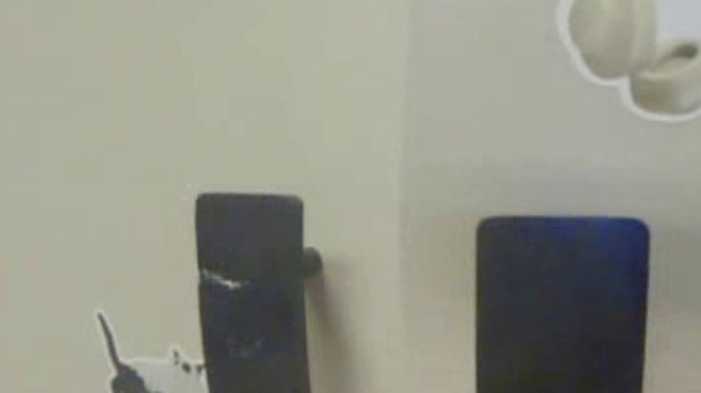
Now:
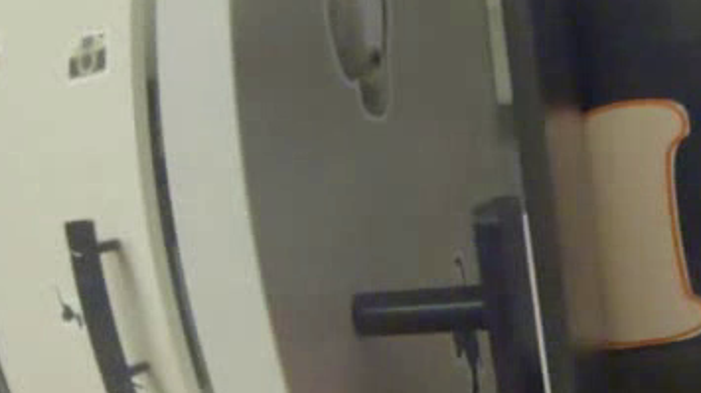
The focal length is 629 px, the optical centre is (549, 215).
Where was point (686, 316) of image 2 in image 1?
out of view
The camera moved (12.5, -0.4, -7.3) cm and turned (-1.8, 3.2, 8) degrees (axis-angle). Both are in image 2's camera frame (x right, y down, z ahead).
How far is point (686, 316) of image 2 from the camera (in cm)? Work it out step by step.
Match in image 1: out of view, so can't triangulate
Depth ≈ 47.0 cm
